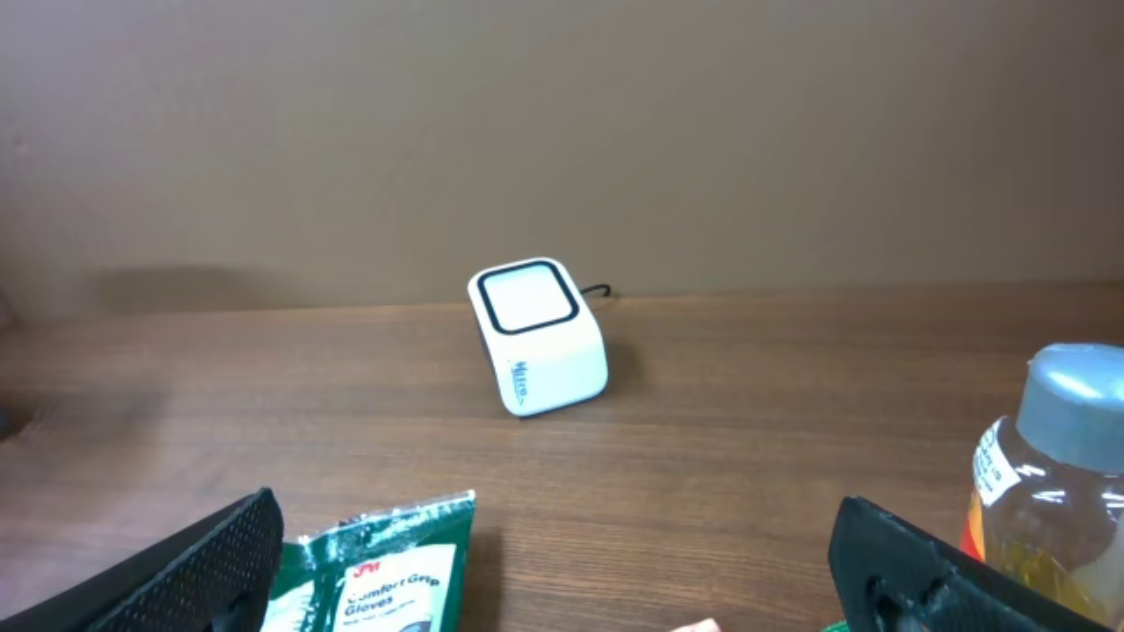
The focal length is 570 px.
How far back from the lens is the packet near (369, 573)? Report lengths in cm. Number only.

29.8

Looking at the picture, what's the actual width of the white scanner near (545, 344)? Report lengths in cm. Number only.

8.8

